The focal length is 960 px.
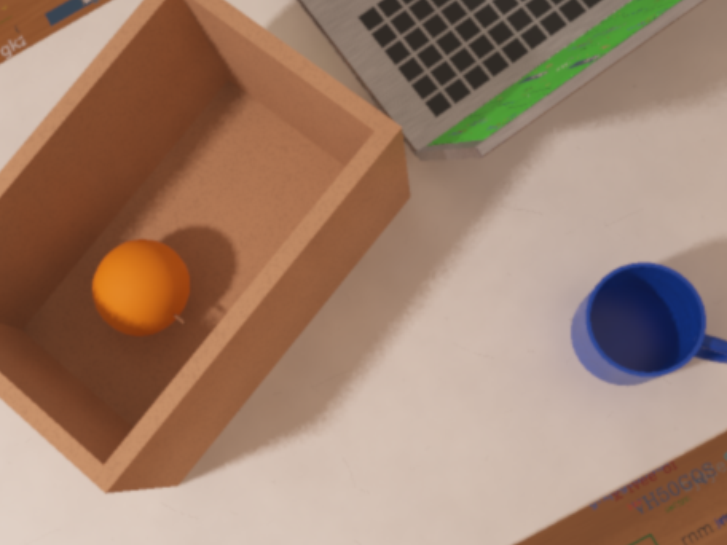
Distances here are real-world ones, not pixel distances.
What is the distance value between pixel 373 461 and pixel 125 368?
0.711 feet

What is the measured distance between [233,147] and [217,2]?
6.90 inches

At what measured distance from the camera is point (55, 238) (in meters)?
0.740

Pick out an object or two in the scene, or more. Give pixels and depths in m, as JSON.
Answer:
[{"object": "mug", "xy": [644, 327], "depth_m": 0.753}]

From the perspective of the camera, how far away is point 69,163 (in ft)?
2.254

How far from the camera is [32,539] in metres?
0.763

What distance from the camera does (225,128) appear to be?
2.667ft

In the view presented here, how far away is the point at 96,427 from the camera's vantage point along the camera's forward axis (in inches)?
26.58

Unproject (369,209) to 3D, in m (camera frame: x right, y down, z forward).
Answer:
(0.003, -0.046, 0.696)

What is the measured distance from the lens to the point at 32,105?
83.5 cm

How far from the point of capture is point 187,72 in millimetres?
750

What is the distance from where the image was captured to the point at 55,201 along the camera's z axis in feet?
2.311

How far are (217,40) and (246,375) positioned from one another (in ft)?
0.822

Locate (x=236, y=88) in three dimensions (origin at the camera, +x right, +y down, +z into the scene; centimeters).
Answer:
(-10.9, -15.7, 81.9)
